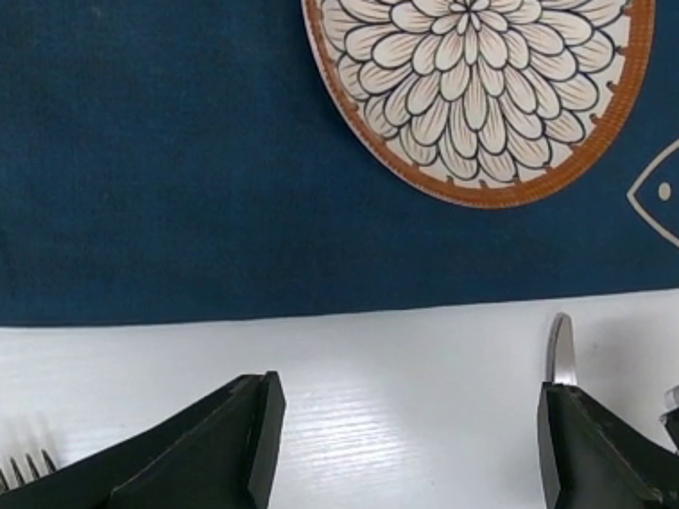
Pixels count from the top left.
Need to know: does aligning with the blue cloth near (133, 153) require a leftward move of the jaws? yes
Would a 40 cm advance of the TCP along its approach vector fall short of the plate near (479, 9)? no
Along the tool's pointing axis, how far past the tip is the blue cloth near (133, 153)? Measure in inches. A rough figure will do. about 7 in
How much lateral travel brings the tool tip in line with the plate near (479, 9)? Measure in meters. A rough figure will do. right: 0.03 m
